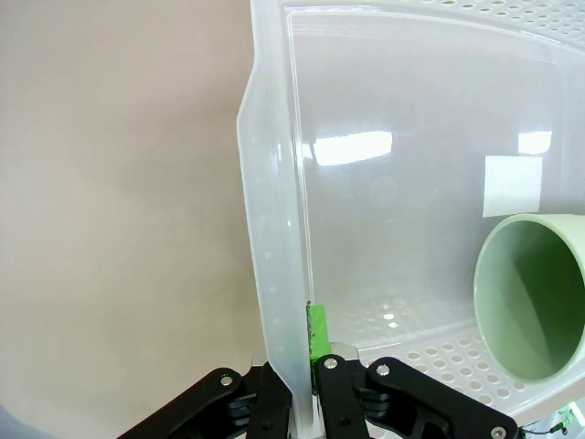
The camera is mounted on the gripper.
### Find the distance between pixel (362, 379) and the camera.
Somewhere near 3.8 inches.

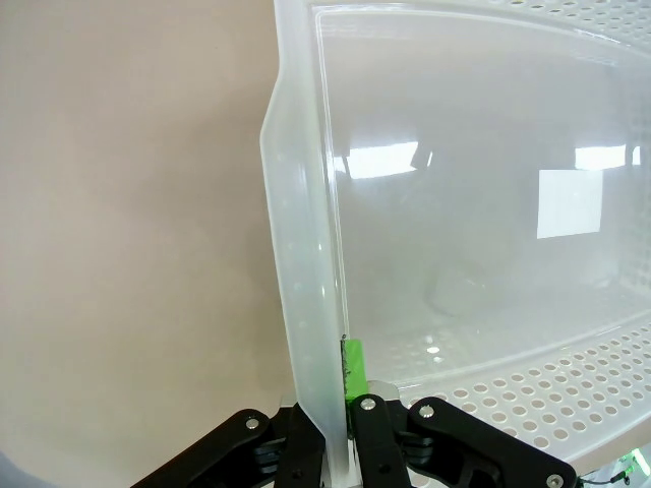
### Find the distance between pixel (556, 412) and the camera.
Somewhere near 5.6 inches.

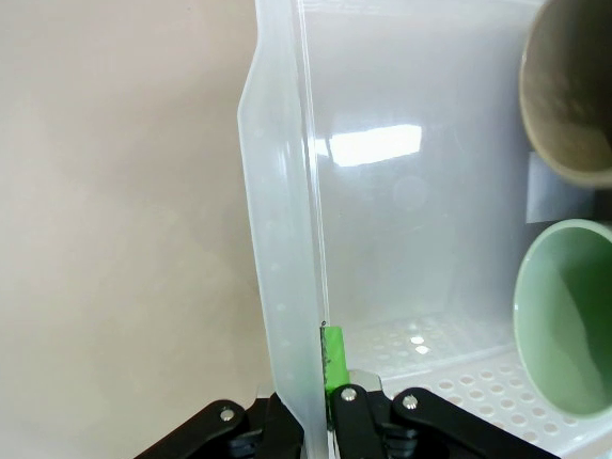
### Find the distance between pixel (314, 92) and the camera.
Somewhere near 6.4 inches.

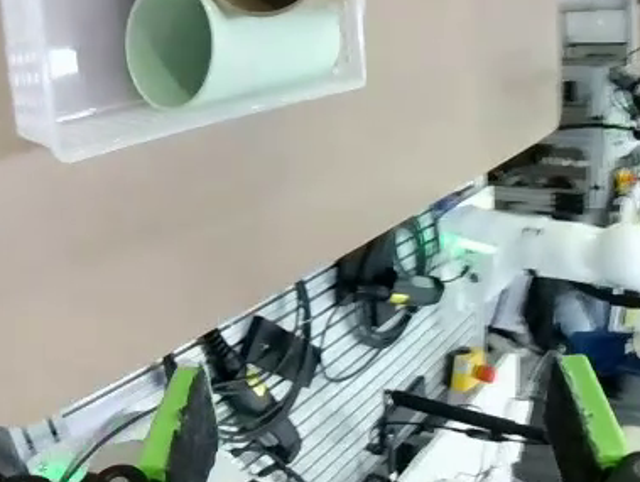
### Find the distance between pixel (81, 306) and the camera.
Somewhere near 15.7 inches.

